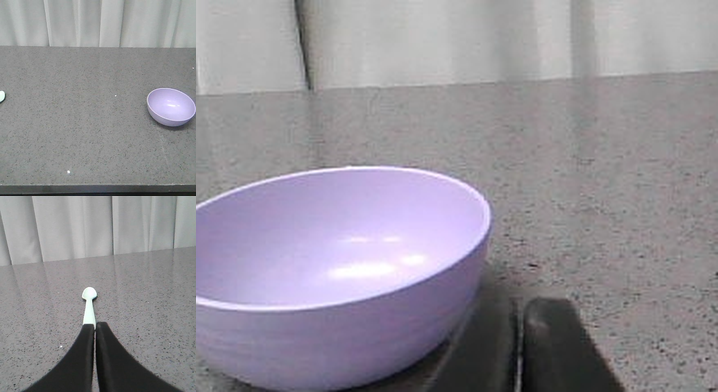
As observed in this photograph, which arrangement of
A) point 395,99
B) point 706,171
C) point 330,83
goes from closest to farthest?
point 706,171
point 395,99
point 330,83

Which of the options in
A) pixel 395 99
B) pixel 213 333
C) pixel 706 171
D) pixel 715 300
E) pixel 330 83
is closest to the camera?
pixel 213 333

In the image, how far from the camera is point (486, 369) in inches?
3.80

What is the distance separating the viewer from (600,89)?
0.74m

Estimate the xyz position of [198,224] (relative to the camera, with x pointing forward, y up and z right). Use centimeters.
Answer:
(38.9, -1.2, -10.9)

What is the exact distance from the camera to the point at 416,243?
0.41 metres

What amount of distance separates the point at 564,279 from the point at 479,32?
1.302 ft

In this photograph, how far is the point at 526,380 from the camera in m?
0.10

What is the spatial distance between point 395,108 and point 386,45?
0.09 metres

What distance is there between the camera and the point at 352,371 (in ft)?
1.06

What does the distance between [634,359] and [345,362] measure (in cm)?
12.0

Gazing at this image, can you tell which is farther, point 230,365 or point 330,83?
point 330,83

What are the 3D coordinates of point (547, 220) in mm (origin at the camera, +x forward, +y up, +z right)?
(495, -14, 50)

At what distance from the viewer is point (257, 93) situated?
0.80 metres

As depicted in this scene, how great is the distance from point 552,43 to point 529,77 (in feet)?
0.12

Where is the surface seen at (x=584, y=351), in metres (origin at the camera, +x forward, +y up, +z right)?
(0.101, -0.018, 0.014)

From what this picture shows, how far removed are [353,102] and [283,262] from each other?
1.160 feet

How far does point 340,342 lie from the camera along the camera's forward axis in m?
0.31

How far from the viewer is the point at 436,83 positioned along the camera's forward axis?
793 millimetres

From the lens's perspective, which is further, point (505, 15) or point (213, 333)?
point (505, 15)

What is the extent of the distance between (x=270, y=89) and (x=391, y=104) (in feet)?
0.42

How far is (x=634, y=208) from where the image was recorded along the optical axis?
50.2cm

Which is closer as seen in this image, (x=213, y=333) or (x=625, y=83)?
(x=213, y=333)
